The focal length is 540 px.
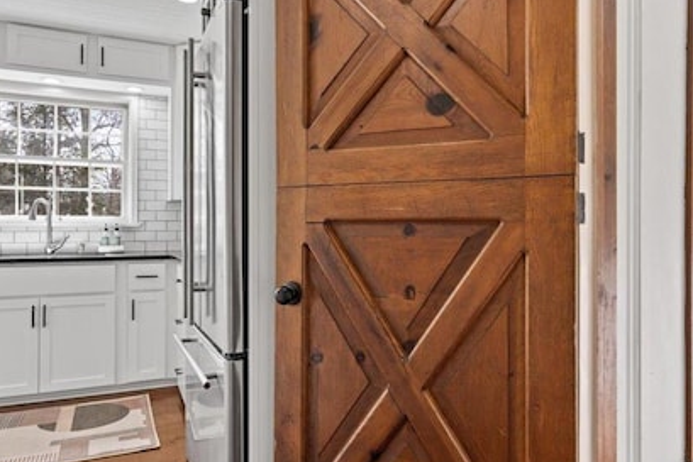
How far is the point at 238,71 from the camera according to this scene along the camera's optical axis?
5.94 feet

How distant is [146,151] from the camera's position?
4756 mm

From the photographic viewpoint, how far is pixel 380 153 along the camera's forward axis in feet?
4.95

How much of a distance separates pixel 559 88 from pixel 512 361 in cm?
67

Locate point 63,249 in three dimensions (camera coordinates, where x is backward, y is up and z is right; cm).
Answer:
(-447, -15, -228)

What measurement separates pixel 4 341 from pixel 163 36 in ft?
8.24

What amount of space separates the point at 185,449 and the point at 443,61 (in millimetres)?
2517

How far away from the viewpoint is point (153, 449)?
9.93 feet

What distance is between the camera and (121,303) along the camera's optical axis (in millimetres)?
4098

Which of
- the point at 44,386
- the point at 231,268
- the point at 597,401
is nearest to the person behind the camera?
the point at 597,401

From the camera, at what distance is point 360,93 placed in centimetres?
153

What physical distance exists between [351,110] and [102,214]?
374 centimetres

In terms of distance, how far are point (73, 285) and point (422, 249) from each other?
328 centimetres

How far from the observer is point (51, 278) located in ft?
12.7

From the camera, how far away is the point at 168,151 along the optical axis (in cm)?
474

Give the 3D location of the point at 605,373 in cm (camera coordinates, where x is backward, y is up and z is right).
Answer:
(-134, -35, 65)

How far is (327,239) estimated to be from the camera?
1.60 m

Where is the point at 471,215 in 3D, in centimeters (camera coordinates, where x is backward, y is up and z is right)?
(-138, 4, 32)

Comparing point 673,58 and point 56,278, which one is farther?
point 56,278

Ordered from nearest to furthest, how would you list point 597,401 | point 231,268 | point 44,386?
point 597,401, point 231,268, point 44,386

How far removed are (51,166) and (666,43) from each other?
447 cm

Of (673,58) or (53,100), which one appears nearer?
(673,58)
